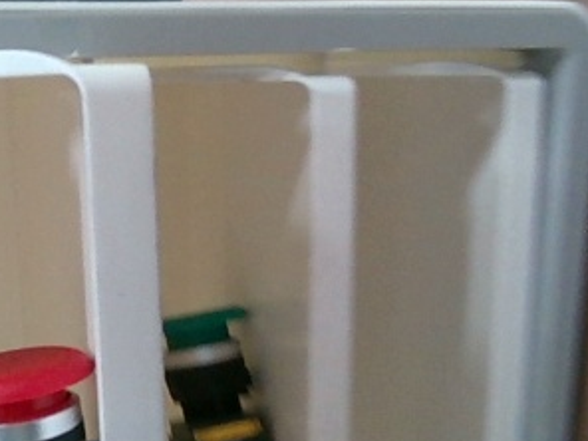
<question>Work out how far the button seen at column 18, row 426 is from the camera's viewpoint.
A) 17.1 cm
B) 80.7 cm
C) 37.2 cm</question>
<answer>A) 17.1 cm</answer>
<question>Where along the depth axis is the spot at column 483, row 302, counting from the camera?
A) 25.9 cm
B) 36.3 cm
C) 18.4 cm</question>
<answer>A) 25.9 cm</answer>
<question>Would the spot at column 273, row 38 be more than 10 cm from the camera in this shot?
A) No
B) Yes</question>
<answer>B) Yes</answer>
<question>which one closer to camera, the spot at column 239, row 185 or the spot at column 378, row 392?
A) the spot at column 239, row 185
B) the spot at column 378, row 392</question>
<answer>A) the spot at column 239, row 185</answer>
